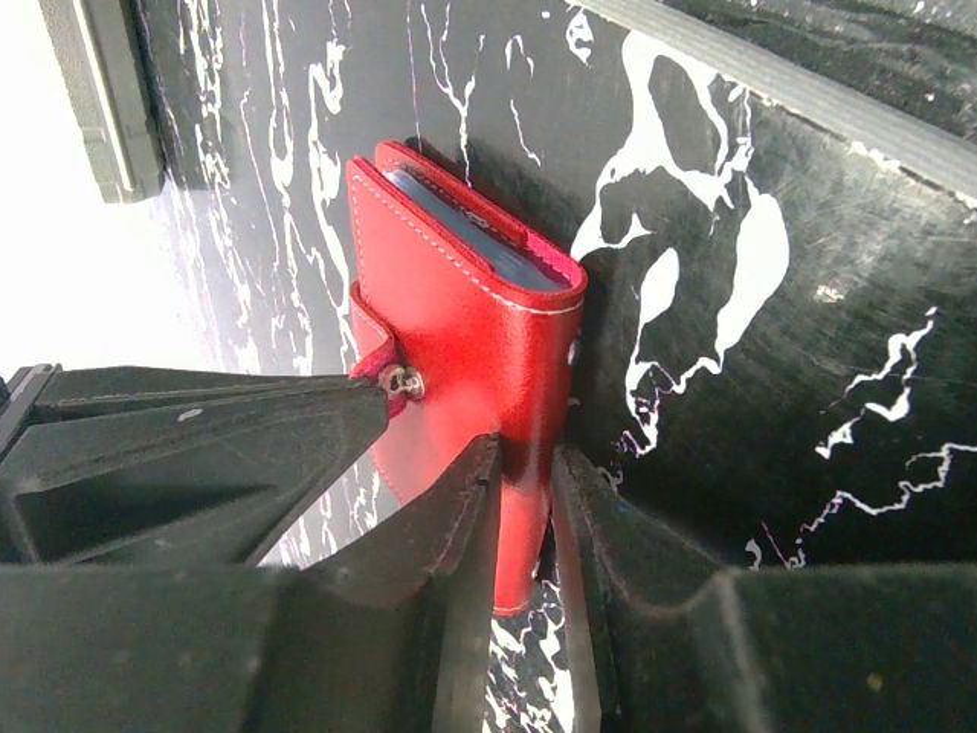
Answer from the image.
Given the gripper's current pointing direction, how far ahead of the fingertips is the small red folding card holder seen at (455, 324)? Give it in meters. Approx. 0.014 meters.
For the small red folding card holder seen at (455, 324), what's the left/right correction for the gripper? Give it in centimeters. Left by 1.4 centimeters.
